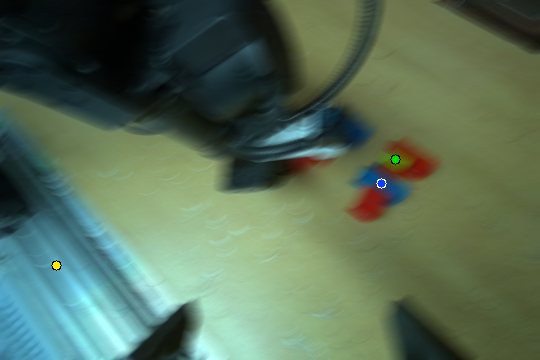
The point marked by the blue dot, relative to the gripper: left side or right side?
Right
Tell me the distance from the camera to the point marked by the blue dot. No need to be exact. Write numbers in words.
Thirty centimetres
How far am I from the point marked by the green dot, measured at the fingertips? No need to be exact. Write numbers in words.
Twenty-eight centimetres
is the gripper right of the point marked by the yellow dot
Yes
